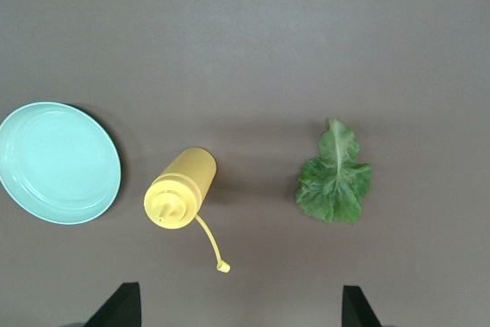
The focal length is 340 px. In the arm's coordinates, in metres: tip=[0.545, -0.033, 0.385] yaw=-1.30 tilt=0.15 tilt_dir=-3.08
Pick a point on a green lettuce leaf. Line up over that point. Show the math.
Green lettuce leaf: pixel (331, 192)
Going straight down, the gripper lands at: (265, 142)
Gap right in the picture: about 0.104 m
Gap up in the picture: about -0.079 m
Picture right, in the arm's axes = (cos(yaw), sin(yaw)) = (cos(-1.30), sin(-1.30)) = (0.267, -0.964)
Picture up, in the arm's axes = (-sin(yaw), cos(yaw)) = (0.964, 0.267)
Move = gap right * picture right + gap up * picture up = 0.104 * (0.267, -0.964) + (-0.079) * (0.964, 0.267) = (-0.048, -0.121) m
New position = tip + move = (0.545, -0.033) + (-0.048, -0.121) = (0.497, -0.154) m
Distance to move = sqrt((-0.048)^2 + (-0.121)^2) = 0.130 m
Already lined up (within 0.02 m)? 0.130 >= 0.02, so no
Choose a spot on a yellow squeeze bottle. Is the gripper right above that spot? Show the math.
Yellow squeeze bottle: pixel (175, 196)
Going straight down, the gripper lands at: (265, 142)
Gap right in the picture: about -0.098 m
Gap up in the picture: about -0.030 m
Picture right, in the arm's axes = (cos(yaw), sin(yaw)) = (cos(-1.30), sin(-1.30)) = (0.267, -0.964)
Picture up, in the arm's axes = (-sin(yaw), cos(yaw)) = (0.964, 0.267)
Move = gap right * picture right + gap up * picture up = -0.098 * (0.267, -0.964) + (-0.030) * (0.964, 0.267) = (-0.055, 0.086) m
New position = tip + move = (0.545, -0.033) + (-0.055, 0.086) = (0.490, 0.053) m
Distance to move = sqrt((-0.055)^2 + 0.086^2) = 0.102 m
Lined up (within 0.02 m)? 0.102 >= 0.02, so no
